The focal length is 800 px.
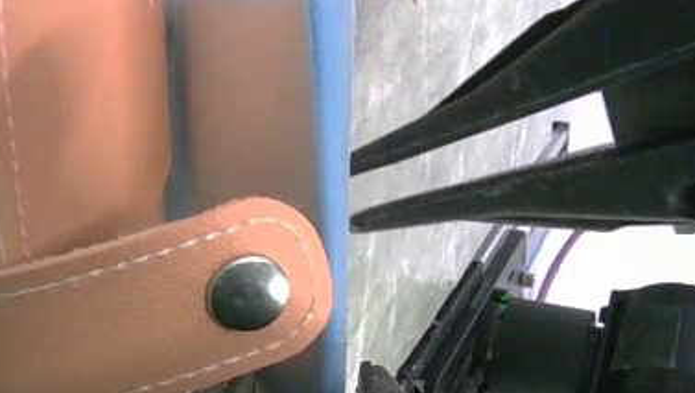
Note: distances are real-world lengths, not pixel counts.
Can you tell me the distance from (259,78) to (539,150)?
1.666ft

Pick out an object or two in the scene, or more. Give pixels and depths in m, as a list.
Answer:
- light blue inner leaf [268, 76]: 0.123 m

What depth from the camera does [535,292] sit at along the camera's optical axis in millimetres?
638

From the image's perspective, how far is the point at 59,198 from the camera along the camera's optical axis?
111 mm

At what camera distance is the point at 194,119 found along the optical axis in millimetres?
134

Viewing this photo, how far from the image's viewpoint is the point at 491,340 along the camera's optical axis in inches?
17.37

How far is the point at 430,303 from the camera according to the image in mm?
385

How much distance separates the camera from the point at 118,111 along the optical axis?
124 millimetres

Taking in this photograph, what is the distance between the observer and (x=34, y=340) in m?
0.092

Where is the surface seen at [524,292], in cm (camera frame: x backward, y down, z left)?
(-56.3, 6.9, -12.5)

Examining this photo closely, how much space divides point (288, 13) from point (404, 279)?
0.236m

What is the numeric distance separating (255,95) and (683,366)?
335mm

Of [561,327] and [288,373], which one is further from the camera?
[561,327]

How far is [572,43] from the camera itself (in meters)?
0.163

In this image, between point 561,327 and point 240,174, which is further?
point 561,327

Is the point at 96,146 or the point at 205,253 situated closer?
the point at 205,253

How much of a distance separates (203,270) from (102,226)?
3.4 cm

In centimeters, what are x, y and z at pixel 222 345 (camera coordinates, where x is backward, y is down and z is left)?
(-9.6, 1.8, 1.5)
